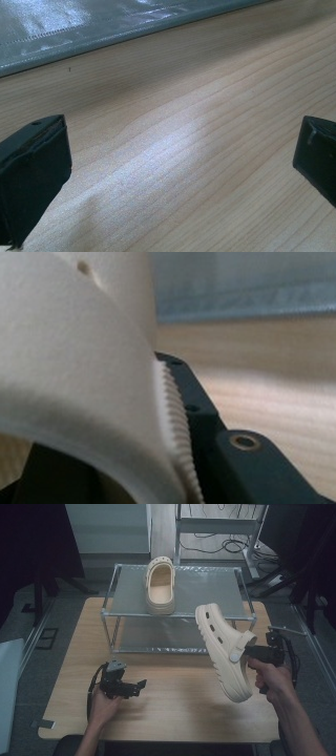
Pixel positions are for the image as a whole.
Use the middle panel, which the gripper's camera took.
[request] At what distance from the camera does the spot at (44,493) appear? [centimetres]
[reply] Maybe 6.0 cm.
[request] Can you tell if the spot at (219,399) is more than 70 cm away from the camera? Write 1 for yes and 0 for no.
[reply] 0
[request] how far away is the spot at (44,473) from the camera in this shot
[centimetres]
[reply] Approximately 6.6 cm.
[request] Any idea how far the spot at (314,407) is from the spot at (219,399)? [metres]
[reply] I'd say 0.082 m.
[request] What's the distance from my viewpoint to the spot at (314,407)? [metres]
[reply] Approximately 0.282 m.
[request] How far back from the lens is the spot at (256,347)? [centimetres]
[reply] It's about 33.0 cm away.
